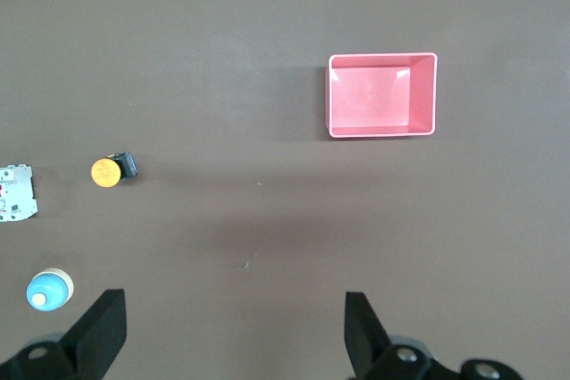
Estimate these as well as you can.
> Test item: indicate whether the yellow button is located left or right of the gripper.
left
